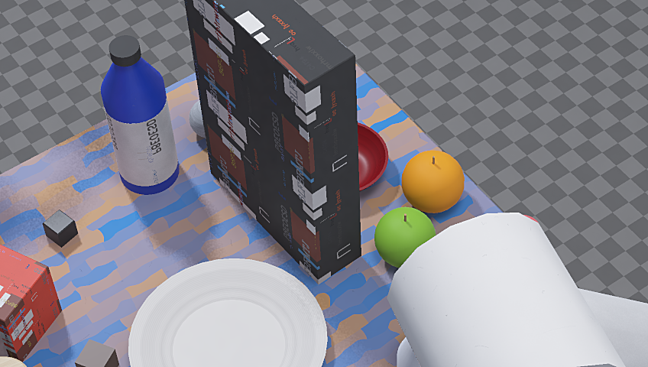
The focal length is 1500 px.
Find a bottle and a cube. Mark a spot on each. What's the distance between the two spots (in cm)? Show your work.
Bottle: at (139, 120), depth ≈ 150.2 cm
Cube: at (59, 228), depth ≈ 154.3 cm
Difference in the image plane ≈ 13.9 cm
Depth difference = 154.3 − 150.2 = 4.1 cm
Straight-line distance = √(difference in the image plane² + depth difference²) = √(13.9² + 4.1²) = 14.5 cm
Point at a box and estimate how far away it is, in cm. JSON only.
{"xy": [282, 124], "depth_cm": 136.8}
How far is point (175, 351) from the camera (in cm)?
146.9
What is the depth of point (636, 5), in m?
2.679
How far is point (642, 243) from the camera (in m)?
2.356
